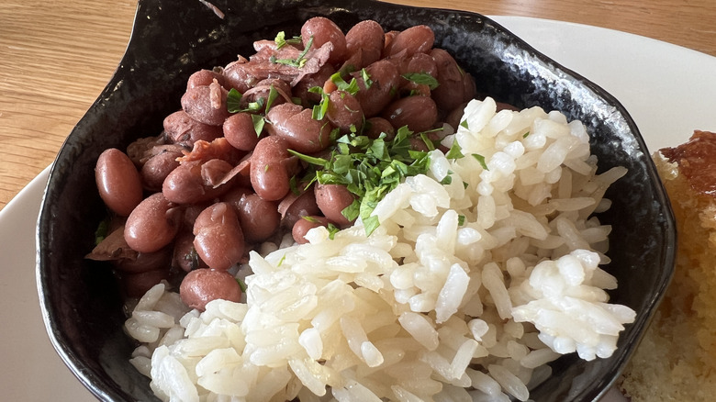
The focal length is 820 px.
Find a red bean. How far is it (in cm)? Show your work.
Pixel: (117, 182)
Opposite edges: (108, 149), (128, 215)
Span in pixels = √((128 − 108)² + (215 − 149)²) = 69 px
True span ≈ 1.5 cm
Depth = focal length × true span / span in pixels = 820 × 1.5 / 69 = 17.8 cm
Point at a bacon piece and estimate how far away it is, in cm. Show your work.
Pixel: (212, 151)
Opposite edges: (178, 159), (242, 152)
Span in pixels = √((242 − 178)² + (159 − 152)²) = 64 px
True span ≈ 1.5 cm
Depth = focal length × true span / span in pixels = 820 × 1.5 / 64 = 19.2 cm
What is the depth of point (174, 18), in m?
0.21
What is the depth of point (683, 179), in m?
0.18
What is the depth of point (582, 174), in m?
0.17
